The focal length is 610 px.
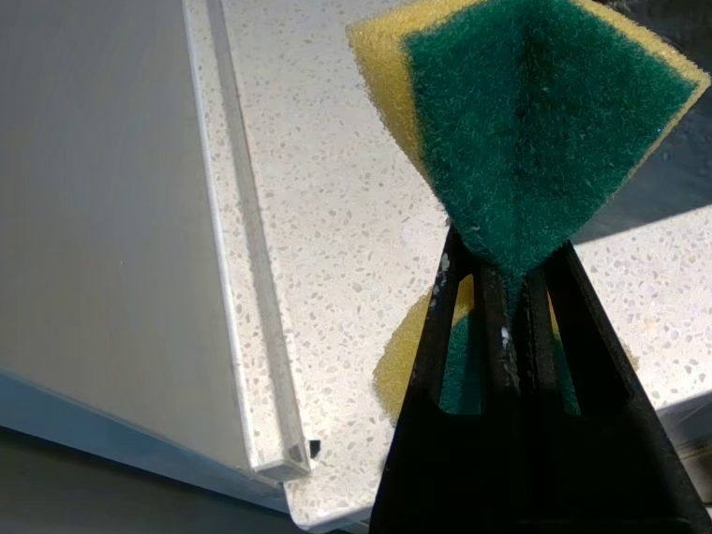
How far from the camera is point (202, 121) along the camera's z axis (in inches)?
14.21

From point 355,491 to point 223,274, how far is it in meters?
0.120

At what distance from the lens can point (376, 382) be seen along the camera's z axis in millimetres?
312

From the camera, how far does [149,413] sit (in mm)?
194

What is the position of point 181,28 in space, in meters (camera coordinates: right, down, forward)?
(-0.106, -0.148, 0.394)

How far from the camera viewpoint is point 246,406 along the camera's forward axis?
27.4 centimetres

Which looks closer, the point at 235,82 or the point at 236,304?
the point at 236,304

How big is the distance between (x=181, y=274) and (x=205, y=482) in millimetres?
82

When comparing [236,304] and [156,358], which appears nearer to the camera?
[156,358]

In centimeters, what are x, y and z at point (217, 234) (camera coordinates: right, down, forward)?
(-6.7, -1.6, 31.6)

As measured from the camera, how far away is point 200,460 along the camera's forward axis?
8.80 inches

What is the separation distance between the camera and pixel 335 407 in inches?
12.23

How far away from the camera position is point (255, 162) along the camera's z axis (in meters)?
0.388

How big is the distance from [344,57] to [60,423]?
0.319 m

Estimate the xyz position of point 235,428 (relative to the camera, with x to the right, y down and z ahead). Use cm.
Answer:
(-4.8, 6.6, 26.0)

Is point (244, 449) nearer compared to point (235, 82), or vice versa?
point (244, 449)

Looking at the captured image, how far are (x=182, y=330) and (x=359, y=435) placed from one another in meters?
0.108

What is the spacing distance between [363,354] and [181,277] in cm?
10.5

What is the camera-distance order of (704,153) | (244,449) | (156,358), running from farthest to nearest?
(704,153), (244,449), (156,358)

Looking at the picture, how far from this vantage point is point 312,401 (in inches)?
12.37

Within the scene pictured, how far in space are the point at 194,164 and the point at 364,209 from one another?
3.75 inches

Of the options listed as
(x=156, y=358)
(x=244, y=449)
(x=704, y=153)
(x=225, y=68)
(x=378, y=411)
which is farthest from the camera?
(x=704, y=153)

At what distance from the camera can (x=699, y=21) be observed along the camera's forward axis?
61.3 centimetres
